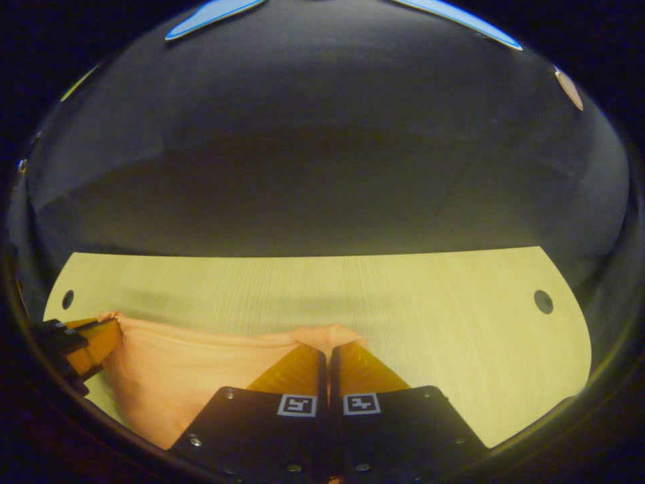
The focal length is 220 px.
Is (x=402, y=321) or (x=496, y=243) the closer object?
(x=402, y=321)

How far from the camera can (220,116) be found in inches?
5.93

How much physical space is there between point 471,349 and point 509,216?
25.1cm

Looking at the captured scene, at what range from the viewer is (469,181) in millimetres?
218

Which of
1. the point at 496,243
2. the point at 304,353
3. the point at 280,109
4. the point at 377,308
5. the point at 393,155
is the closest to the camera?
the point at 304,353

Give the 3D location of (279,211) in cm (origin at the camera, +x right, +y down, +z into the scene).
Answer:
(-5.4, -4.3, 26.1)

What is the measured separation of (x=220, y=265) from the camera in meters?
0.31

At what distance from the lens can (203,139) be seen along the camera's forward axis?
0.550 feet

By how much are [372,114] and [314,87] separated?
6.1 centimetres

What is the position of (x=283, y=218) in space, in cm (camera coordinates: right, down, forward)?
(-5.0, -3.4, 27.2)

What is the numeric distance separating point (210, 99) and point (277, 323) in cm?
28.3

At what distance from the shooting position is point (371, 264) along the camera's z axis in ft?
1.05

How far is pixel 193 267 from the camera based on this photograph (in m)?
0.30

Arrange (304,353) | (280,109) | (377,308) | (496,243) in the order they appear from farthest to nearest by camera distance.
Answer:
(496,243) > (377,308) > (280,109) > (304,353)

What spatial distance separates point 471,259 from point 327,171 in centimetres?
30.9

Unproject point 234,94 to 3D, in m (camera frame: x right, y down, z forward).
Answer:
(-0.079, -0.149, 0.135)

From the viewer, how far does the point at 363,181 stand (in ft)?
0.75

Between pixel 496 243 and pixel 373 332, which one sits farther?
pixel 496 243

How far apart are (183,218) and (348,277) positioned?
0.26 m

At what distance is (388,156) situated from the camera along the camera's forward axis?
0.20m

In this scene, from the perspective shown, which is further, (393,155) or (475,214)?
(475,214)

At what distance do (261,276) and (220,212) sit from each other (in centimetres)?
11.8

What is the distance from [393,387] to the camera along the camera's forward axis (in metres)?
0.07
